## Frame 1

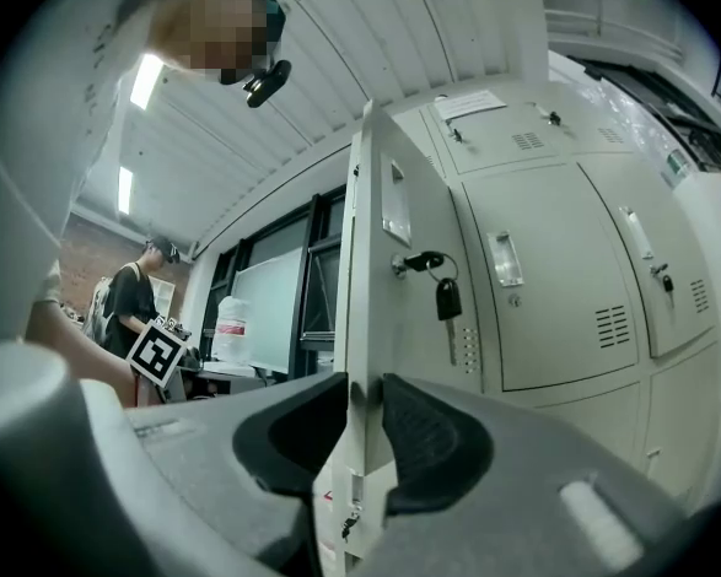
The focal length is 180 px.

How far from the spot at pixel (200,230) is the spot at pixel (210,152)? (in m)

2.02 meters

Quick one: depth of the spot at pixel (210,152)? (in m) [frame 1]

1.50 meters

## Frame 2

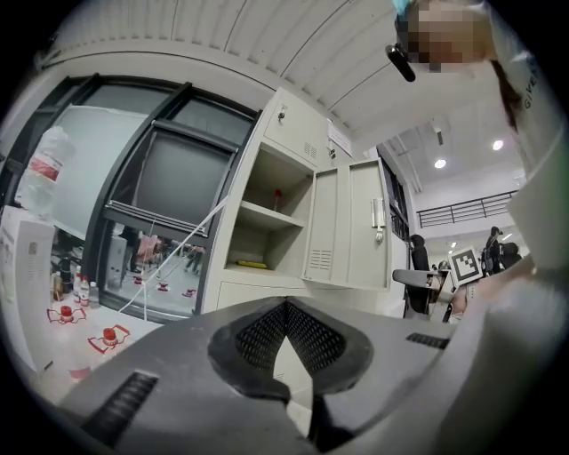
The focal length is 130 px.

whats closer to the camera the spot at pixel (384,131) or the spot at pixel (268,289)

the spot at pixel (268,289)

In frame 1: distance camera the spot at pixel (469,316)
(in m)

0.26 meters

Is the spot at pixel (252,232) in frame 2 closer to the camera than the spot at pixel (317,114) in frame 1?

yes

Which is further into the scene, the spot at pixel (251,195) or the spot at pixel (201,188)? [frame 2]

the spot at pixel (201,188)

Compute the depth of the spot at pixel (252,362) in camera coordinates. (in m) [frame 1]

1.87 meters

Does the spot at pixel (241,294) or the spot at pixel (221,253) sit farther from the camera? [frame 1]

the spot at pixel (221,253)

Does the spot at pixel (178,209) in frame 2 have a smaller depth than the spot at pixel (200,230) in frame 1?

yes

